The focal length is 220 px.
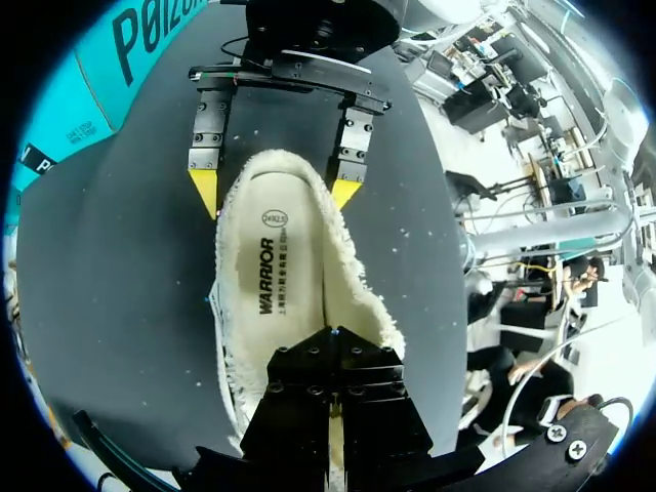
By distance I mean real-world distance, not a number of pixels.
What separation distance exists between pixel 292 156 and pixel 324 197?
0.037m

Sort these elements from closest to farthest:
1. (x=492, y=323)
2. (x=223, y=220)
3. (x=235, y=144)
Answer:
(x=223, y=220) < (x=235, y=144) < (x=492, y=323)

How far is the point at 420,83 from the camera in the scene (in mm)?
1308

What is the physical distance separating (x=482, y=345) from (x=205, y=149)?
204.1cm

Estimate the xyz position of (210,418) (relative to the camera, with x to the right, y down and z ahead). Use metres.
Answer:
(-0.109, 0.148, 0.125)

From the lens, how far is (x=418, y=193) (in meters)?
0.253

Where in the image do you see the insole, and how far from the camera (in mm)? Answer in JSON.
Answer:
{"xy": [275, 292], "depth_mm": 137}

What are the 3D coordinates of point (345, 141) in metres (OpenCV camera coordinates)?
(0.008, -0.073, 0.132)

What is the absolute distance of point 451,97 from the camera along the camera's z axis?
4.808ft

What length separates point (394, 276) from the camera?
0.719ft

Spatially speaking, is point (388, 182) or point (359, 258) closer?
point (359, 258)

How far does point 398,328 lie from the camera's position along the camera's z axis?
8.46 inches

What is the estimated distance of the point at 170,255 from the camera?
0.441 feet

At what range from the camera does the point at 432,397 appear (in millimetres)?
234

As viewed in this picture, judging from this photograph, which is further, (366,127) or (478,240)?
(478,240)

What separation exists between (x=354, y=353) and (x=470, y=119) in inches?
91.65

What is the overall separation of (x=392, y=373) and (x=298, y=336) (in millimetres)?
77

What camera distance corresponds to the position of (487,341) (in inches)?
56.11
